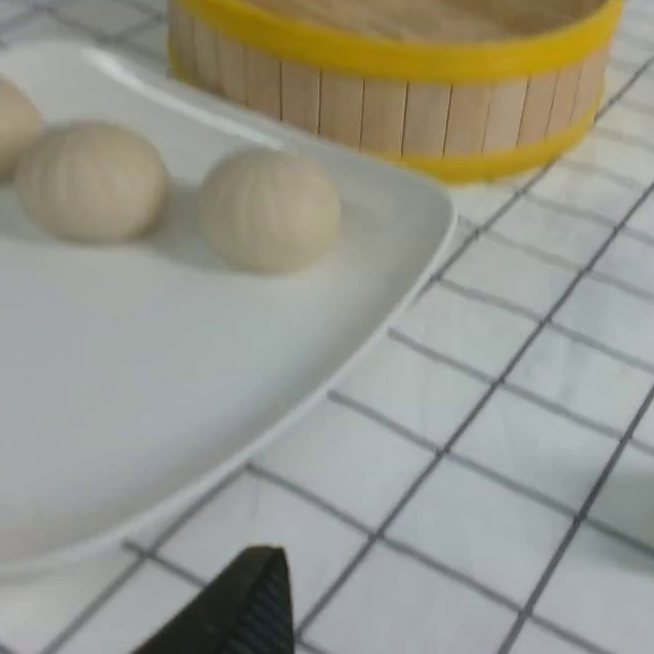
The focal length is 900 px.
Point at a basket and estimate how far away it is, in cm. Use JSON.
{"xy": [450, 84], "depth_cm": 37.4}
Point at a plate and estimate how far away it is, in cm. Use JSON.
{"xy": [37, 379], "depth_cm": 29.0}
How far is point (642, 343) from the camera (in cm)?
33.9
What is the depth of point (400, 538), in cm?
26.4
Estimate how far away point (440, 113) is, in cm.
38.2
